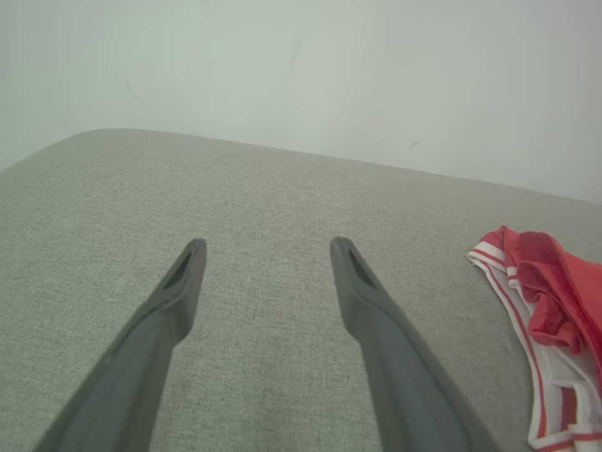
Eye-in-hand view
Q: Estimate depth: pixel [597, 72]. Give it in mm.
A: about 609mm
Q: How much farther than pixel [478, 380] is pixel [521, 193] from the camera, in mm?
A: about 286mm
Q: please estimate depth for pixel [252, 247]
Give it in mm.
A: about 257mm
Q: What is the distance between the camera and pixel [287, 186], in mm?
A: about 354mm
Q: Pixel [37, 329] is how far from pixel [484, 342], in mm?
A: about 304mm
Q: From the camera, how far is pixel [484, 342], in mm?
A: about 227mm
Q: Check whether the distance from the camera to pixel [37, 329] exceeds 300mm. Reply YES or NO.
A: NO
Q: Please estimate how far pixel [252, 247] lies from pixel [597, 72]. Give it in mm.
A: about 756mm
